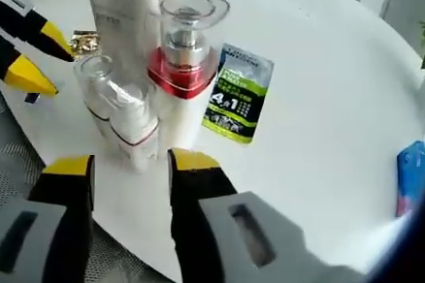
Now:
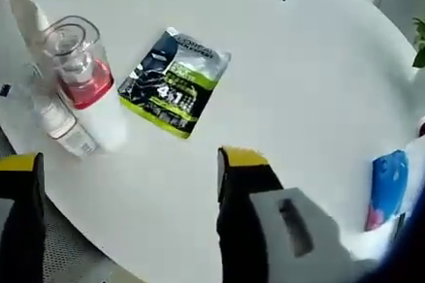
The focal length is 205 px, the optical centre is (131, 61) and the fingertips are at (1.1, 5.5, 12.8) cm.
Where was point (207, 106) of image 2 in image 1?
[263, 111]
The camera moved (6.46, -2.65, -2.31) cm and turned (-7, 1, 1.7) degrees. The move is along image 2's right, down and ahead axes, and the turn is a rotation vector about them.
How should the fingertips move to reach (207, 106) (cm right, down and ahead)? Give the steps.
In image 1: (263, 111)
Lens distortion: too large to triangulate
Depth by eye ≈ 24.9 cm
Right of the camera ≈ 9.9 cm
Down from the camera ≈ 5.9 cm
From the fingertips = (right, down, depth) - fingertips = (9.9, 5.9, 24.9) - (1.1, 5.5, 12.8) = (8.8, 0.4, 12.1) cm
Between the fingers? no
